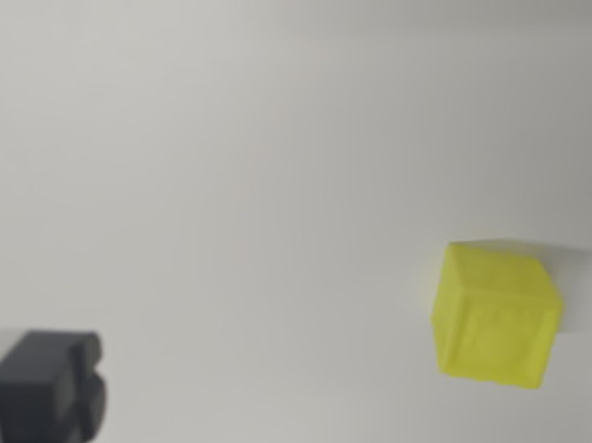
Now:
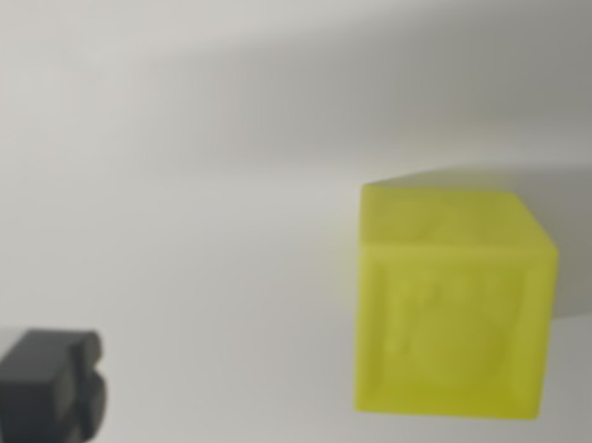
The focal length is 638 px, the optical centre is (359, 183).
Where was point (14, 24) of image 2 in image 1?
[264, 131]
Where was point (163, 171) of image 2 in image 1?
[332, 221]
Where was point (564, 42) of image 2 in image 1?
[578, 178]
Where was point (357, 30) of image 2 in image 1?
[461, 158]
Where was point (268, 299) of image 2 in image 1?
[380, 302]
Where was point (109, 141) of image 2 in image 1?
[304, 201]
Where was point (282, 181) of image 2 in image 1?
[401, 235]
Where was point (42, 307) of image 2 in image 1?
[243, 291]
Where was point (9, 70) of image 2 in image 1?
[256, 155]
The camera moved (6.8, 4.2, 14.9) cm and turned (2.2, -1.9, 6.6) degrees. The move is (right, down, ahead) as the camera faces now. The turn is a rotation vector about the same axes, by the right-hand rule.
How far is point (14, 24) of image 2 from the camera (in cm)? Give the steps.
Same point in image 1: (264, 131)
Lens distortion: small
Corrected for the turn = (264, 131) rotated by (-2.2, 1.9, -6.6) degrees = (282, 166)
Parallax in x = 282 - 14 = 268 px
Pixels from centre = 282 - 359 = -77 px
Depth = (focal length * move right - pixels from centre * move ahead) / parallax = (638 * 6.8 - (-77) * 14.9) / 268 = (4338.4 - (-1147.3)) / 268 = 5485.7 / 268 = 20.5 cm
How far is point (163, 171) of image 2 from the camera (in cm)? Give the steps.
Same point in image 1: (332, 221)
Lens distortion: small
Corrected for the turn = (332, 221) rotated by (-2.2, 1.9, -6.6) degrees = (359, 247)
Parallax in x = 359 - 163 = 196 px
Pixels from centre = 359 - 359 = 0 px
Depth = (focal length * move right - pixels from centre * move ahead) / parallax = (638 * 6.8 - 0 * 14.9) / 196 = (4338.4 - 0) / 196 = 4338.4 / 196 = 22.1 cm
